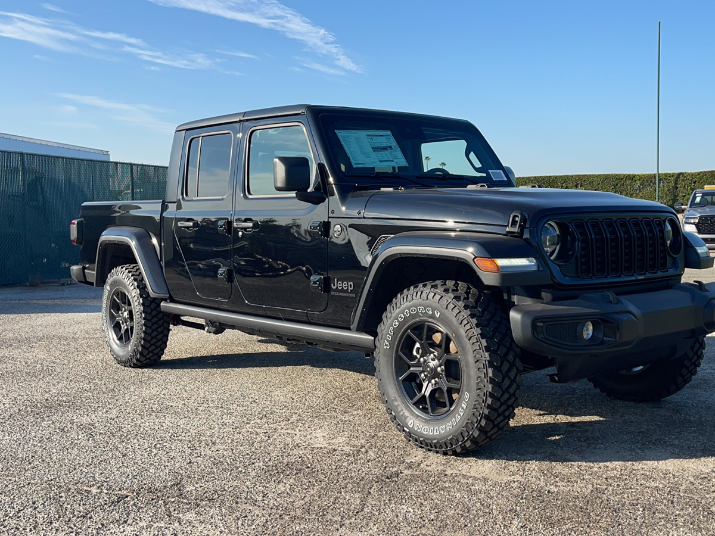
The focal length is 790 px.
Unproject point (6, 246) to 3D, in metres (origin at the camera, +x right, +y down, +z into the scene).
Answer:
(-5.87, -0.35, 13.49)

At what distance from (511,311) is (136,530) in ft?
6.46

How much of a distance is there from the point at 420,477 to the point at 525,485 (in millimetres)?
508

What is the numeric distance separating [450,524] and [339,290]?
187 cm

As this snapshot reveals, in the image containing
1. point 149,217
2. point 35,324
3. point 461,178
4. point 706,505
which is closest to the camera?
point 706,505

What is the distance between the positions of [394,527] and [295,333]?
2017 mm

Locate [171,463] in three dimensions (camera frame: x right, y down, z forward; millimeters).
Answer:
(-967, 1019, 4163)

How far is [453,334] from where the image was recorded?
4.02 m

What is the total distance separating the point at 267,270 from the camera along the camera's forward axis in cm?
531

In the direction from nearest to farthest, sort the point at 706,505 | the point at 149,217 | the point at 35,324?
the point at 706,505 < the point at 149,217 < the point at 35,324

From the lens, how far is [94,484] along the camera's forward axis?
12.7 ft

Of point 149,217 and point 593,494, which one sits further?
point 149,217

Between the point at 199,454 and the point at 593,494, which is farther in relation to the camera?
the point at 199,454

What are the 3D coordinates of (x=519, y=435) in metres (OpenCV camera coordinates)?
(0.94, 0.97, 4.51)

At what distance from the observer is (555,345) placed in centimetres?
379

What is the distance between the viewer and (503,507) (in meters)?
3.43

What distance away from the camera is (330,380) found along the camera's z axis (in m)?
6.06

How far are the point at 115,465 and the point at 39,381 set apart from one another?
238cm

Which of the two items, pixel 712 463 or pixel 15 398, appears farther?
pixel 15 398

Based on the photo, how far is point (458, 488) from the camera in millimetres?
3685

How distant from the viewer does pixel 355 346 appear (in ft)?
15.5

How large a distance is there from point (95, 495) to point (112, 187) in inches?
515

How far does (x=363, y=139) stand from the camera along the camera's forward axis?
5293 mm
